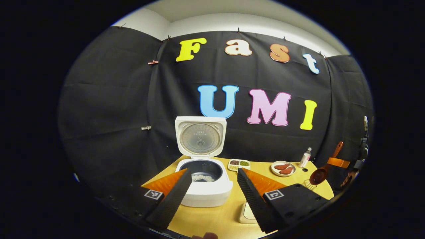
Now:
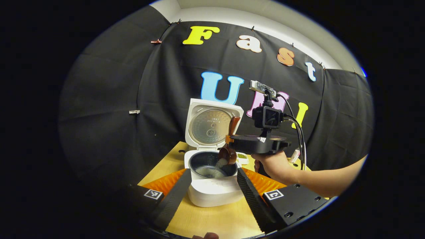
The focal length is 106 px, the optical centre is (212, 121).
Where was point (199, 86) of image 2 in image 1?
[198, 100]
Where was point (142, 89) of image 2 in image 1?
[150, 108]
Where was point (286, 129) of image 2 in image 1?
[294, 131]
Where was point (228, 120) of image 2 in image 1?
[213, 132]
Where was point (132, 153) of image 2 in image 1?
[147, 162]
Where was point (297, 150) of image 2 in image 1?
[305, 153]
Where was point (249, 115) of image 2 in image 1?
[250, 122]
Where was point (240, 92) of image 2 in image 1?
[237, 100]
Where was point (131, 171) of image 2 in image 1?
[146, 178]
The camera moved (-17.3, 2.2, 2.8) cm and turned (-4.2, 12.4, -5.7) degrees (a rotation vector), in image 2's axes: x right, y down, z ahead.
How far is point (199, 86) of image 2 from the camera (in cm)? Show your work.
Match in image 1: (198, 100)
Lens distortion: too large to triangulate
Depth ≈ 73.9 cm
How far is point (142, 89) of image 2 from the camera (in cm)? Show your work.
Match in image 1: (150, 108)
Lens distortion: too large to triangulate
Depth ≈ 69.5 cm
